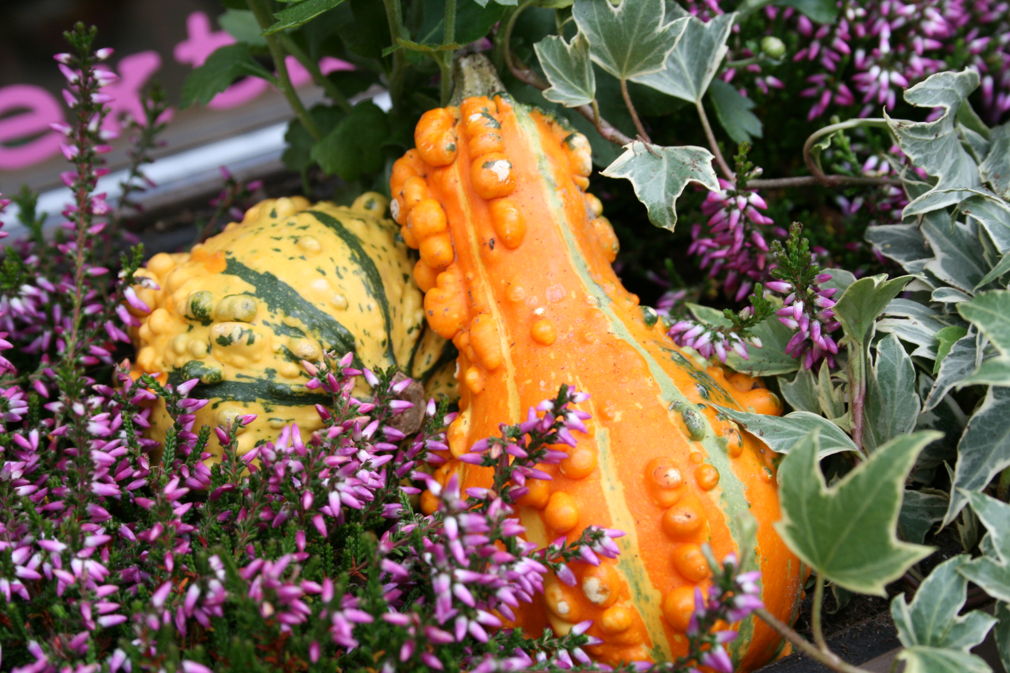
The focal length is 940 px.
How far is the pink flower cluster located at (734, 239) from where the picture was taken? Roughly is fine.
Relative to the camera, the pink flower cluster located at (734, 239) sits at a depth of 32 cm.
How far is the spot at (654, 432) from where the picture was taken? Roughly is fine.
Relative to the camera, the spot at (654, 432) sits at a depth of 27 cm.
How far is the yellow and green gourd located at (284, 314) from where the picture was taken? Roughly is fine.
Relative to the camera, the yellow and green gourd located at (284, 314) sits at a depth of 30 cm.
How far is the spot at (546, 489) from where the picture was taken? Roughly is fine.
Relative to the camera, the spot at (546, 489) sits at a depth of 27 cm.
